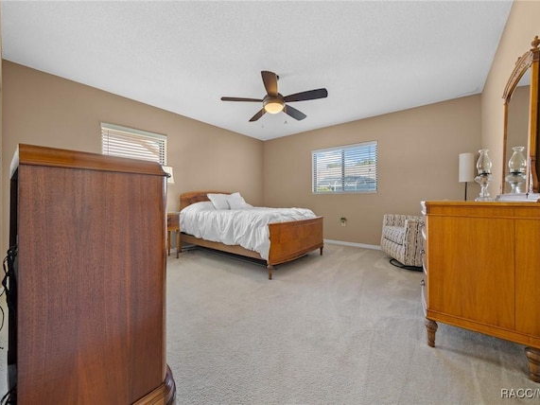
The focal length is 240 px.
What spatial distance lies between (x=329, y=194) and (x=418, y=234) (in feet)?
7.39

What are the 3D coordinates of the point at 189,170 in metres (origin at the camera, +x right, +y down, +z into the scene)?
(-1.54, -0.60, 4.55)

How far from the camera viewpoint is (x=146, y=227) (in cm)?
78

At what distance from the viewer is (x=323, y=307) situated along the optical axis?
6.81 ft

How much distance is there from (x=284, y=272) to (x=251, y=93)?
257 cm

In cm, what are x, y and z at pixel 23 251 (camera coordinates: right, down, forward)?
(-59, 12, 56)

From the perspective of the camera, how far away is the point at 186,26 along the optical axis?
214cm

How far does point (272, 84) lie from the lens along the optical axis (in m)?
2.62

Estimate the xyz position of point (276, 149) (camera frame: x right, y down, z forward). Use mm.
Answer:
(163, -1314, 5974)

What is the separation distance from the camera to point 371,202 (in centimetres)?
454

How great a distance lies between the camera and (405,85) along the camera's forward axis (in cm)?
329

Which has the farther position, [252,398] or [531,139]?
[531,139]

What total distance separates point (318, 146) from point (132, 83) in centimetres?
357

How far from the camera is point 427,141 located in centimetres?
394

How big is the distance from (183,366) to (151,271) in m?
0.91

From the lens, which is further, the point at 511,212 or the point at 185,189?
the point at 185,189

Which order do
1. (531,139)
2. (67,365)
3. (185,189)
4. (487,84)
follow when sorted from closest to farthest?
(67,365) → (531,139) → (487,84) → (185,189)

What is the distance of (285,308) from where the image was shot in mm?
2044

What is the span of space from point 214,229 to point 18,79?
2.84m

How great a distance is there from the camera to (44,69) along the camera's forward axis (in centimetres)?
283

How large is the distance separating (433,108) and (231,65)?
3.31 meters

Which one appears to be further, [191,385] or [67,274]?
[191,385]

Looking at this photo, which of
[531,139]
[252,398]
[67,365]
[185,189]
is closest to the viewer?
[67,365]
